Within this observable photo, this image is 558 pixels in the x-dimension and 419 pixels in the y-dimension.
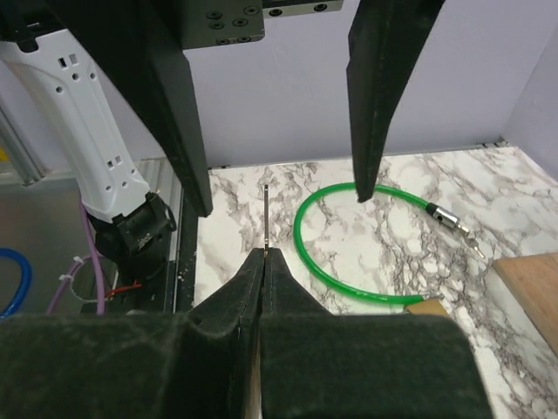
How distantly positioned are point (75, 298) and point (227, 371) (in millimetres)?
527

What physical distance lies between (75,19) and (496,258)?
23.61 inches

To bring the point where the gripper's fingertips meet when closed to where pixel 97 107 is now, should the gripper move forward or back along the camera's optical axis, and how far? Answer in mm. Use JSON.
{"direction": "forward", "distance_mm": 184}

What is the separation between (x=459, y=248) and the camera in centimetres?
55.3

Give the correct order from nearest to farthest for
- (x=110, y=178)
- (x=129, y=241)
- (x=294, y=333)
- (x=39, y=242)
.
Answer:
(x=294, y=333)
(x=110, y=178)
(x=129, y=241)
(x=39, y=242)

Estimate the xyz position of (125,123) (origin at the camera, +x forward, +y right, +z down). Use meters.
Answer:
(0.665, -0.304, -0.172)

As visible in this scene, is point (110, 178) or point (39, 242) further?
point (39, 242)

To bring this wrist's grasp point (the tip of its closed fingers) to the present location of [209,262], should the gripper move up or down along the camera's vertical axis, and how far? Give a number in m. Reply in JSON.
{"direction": "down", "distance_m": 0.060}

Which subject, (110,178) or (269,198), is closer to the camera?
(110,178)

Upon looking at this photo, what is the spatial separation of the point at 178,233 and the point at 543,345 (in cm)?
54.9

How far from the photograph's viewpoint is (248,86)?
646mm

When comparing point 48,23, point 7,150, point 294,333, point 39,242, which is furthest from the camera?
point 7,150

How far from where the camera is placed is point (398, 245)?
558 mm

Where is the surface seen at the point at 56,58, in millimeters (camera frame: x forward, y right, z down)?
(287, -191, -129)

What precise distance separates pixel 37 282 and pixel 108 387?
1.939 ft

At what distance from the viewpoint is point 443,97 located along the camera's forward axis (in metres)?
0.73

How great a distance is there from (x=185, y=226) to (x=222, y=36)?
1.575 feet

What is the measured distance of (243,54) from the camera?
603 millimetres

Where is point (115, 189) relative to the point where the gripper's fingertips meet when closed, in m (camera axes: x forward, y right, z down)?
(0.234, -0.180, -0.044)

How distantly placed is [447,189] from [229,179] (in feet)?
1.40

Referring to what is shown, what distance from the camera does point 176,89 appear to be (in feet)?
0.41

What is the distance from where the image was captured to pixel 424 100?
72.4 cm

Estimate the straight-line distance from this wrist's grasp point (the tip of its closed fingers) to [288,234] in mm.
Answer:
427

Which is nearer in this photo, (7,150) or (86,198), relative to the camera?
(86,198)

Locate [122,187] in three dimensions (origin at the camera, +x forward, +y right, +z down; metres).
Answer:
(0.390, -0.182, -0.028)

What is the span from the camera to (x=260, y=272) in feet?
0.36

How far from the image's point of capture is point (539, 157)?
72.9cm
